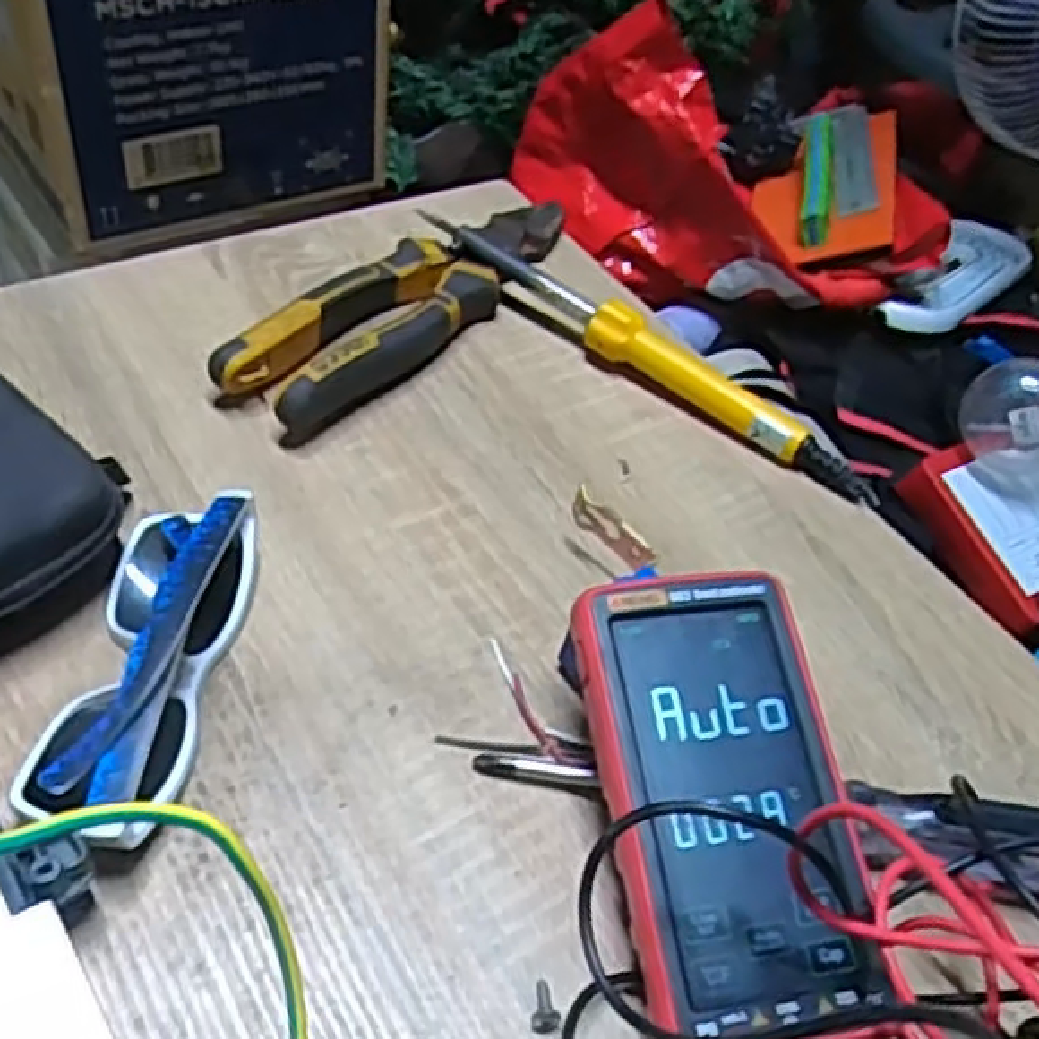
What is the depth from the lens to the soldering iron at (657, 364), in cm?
53.7
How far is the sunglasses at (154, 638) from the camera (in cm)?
37.4
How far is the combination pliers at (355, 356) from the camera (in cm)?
55.0
